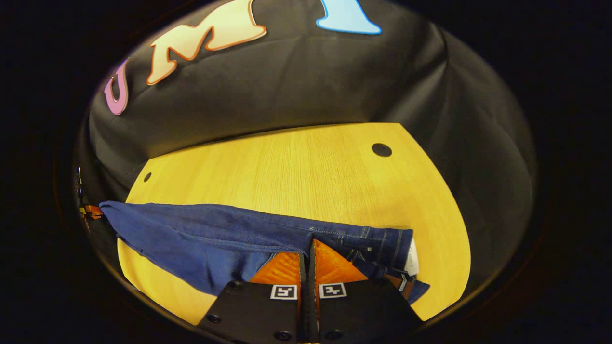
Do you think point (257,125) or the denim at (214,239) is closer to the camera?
I'd say the denim at (214,239).

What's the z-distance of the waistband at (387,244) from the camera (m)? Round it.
Looks like 0.19 m.

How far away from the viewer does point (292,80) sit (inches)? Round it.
12 in or so.

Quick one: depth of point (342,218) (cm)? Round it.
Its depth is about 25 cm.

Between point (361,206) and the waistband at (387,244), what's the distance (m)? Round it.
They're about 0.09 m apart.

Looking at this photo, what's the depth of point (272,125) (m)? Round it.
Close to 0.42 m.

